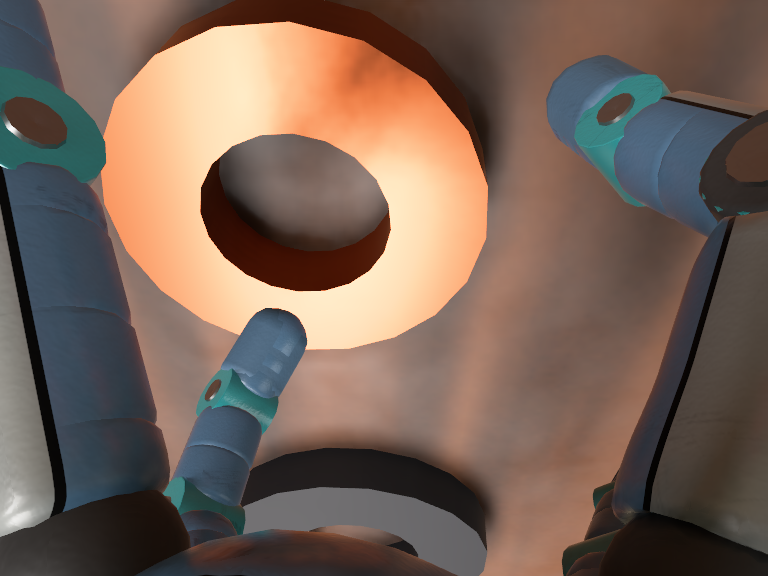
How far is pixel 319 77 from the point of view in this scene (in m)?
0.12

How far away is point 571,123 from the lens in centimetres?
9.3

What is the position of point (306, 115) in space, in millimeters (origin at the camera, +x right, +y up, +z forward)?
(-17, 38, 130)

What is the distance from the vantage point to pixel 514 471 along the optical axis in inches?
9.92

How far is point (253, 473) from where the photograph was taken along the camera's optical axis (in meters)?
0.26

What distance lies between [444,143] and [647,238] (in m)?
0.07

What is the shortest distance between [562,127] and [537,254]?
8.1 cm

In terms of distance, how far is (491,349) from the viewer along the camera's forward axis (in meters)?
0.20

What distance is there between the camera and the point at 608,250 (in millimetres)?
172

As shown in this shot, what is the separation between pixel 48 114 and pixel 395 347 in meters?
0.15

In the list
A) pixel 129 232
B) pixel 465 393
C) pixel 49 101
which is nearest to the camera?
pixel 49 101

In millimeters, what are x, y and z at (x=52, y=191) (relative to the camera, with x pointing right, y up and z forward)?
(-31, 9, 56)

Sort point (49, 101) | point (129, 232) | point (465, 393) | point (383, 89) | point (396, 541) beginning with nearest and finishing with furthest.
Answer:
point (49, 101) < point (383, 89) < point (129, 232) < point (465, 393) < point (396, 541)

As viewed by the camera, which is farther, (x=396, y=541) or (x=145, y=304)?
(x=396, y=541)

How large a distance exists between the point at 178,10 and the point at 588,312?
0.14 m

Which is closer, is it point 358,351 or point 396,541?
point 358,351

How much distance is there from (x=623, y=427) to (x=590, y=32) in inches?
6.02

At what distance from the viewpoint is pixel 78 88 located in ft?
0.48

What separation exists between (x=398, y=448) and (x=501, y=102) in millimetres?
152

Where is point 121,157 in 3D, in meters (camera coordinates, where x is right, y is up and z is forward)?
(-0.062, 0.031, 0.139)

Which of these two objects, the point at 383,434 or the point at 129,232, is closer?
the point at 129,232

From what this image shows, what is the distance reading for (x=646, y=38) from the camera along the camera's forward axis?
0.13 m

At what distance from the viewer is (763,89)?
139 millimetres
